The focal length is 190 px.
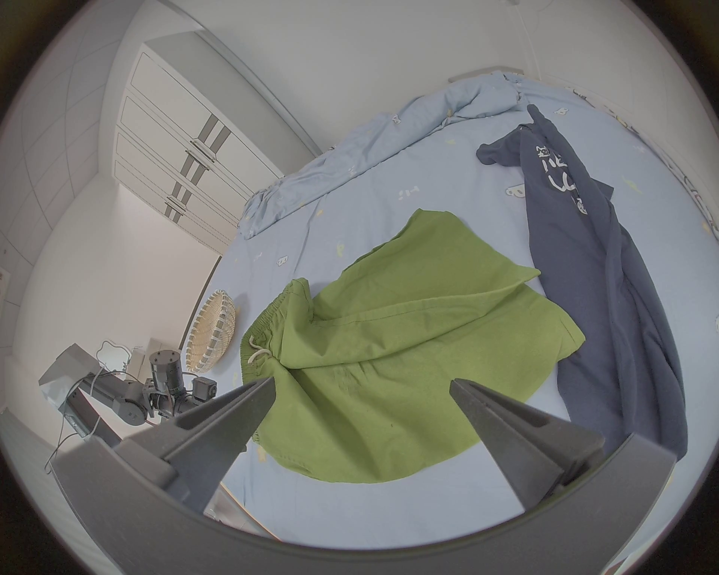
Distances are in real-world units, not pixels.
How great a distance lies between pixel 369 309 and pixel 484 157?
0.383 meters

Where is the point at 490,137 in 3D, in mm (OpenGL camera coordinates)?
(325, 371, -344)

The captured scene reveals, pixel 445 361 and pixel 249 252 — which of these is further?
pixel 249 252

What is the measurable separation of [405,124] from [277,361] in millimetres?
731

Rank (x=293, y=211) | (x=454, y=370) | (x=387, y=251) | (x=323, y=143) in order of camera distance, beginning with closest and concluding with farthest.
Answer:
(x=454, y=370) → (x=387, y=251) → (x=293, y=211) → (x=323, y=143)

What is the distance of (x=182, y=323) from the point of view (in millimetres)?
2250

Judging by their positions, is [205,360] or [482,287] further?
[205,360]

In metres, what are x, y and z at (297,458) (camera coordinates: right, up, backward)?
(-0.084, -0.232, -0.203)

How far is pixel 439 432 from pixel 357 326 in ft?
0.574

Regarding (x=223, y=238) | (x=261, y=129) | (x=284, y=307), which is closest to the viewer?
(x=284, y=307)

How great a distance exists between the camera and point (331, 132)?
1.296m

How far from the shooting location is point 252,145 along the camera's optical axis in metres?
0.958

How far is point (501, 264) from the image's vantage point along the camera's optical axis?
21.5 centimetres

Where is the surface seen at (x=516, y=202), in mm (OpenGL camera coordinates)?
(251, 136, -241)

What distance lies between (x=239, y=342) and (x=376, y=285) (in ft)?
1.397

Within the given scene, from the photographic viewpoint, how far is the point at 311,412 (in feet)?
0.721

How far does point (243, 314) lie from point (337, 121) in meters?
1.533

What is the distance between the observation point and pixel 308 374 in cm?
27.9

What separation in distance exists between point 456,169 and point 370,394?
451 millimetres

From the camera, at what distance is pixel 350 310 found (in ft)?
1.007

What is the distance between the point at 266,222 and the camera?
82.2 centimetres

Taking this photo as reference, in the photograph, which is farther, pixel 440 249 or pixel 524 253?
pixel 440 249

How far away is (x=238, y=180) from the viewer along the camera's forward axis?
1.185 m
